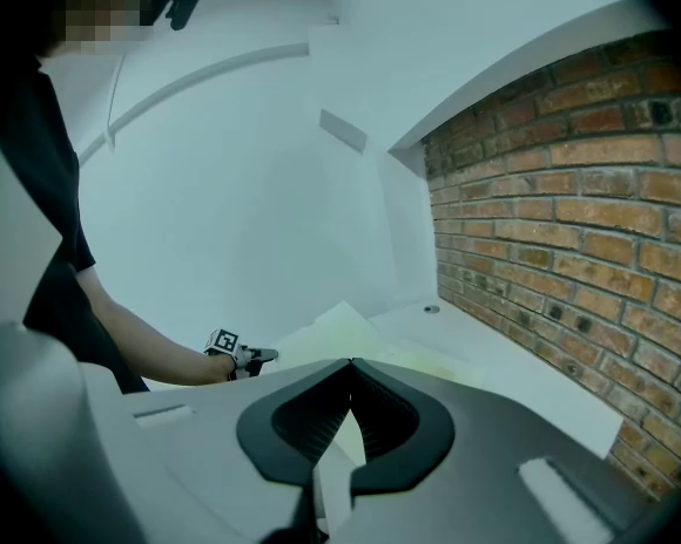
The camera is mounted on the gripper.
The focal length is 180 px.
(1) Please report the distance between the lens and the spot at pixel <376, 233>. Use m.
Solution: About 0.806 metres.
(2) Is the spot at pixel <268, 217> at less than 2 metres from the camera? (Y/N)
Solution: Y.
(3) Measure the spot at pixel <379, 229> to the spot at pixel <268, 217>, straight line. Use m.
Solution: About 0.500 metres.
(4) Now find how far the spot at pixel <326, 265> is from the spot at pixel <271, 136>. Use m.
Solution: About 0.652 metres.
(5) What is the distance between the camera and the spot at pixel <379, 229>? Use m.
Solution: About 0.763 metres.
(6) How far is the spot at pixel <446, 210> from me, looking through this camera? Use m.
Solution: About 0.590 metres.
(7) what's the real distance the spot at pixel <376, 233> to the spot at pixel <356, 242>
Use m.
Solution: About 0.101 metres.
